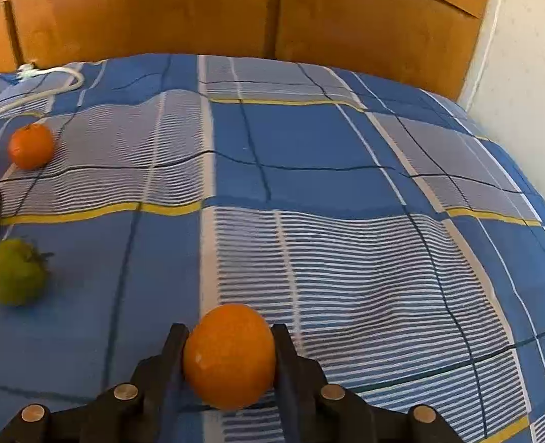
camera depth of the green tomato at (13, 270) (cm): 10
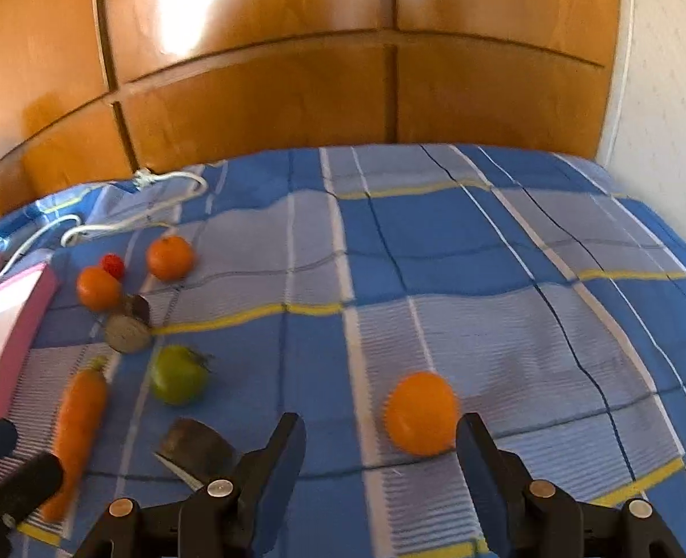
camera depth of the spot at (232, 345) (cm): 20
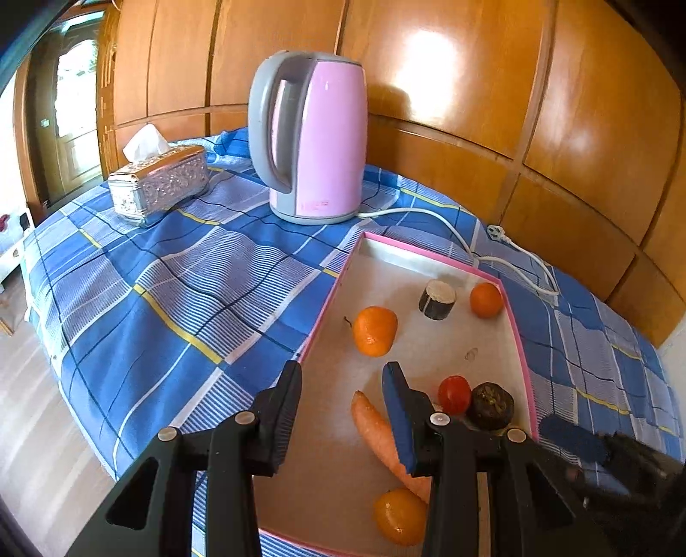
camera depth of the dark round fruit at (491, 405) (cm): 16
